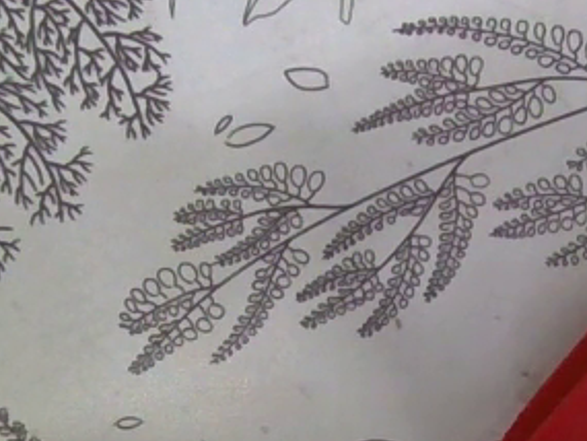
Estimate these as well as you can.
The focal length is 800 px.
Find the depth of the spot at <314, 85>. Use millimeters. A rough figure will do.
105 mm
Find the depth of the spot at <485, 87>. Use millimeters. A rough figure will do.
102 mm
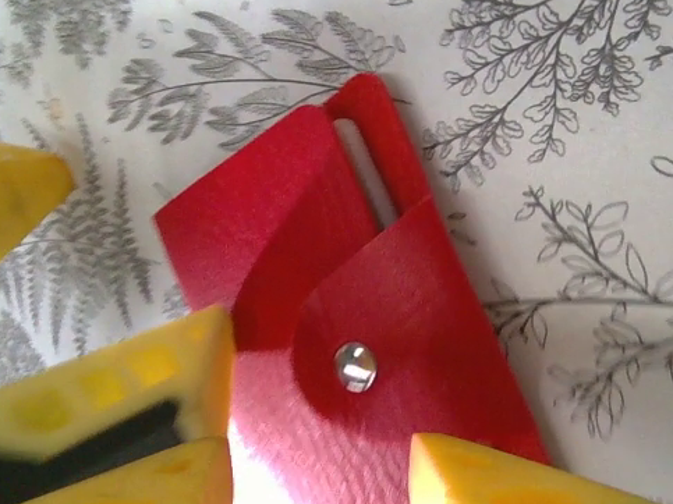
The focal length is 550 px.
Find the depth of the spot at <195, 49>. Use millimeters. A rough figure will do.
147 mm
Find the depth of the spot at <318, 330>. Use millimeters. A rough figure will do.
118 mm
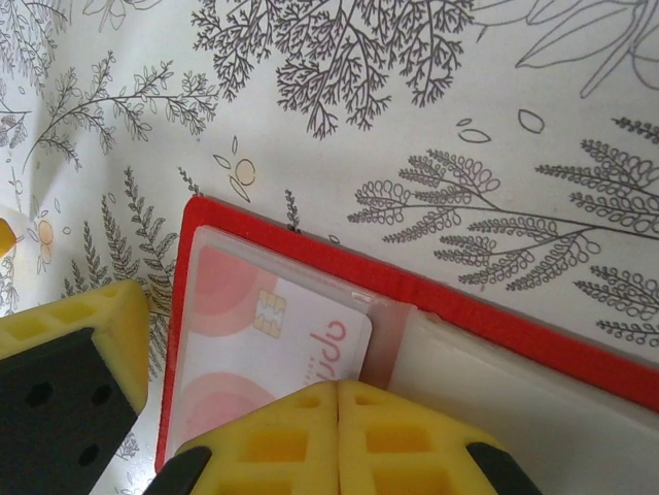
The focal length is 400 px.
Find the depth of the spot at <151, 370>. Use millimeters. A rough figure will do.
148 mm
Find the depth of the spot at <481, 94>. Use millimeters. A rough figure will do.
78 mm
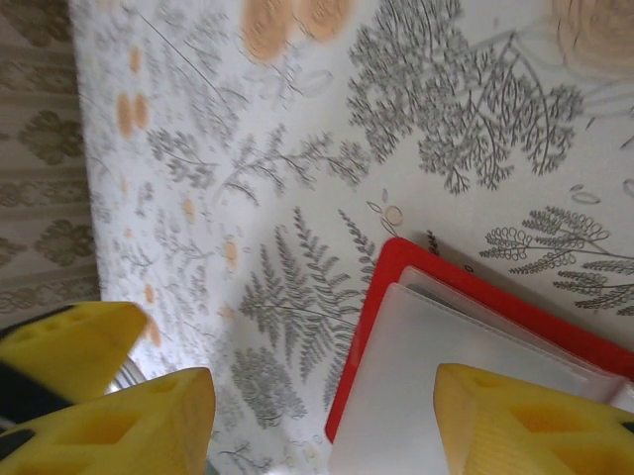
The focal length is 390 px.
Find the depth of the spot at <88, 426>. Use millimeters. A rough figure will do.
69 mm
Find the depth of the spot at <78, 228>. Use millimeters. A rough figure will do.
536 mm
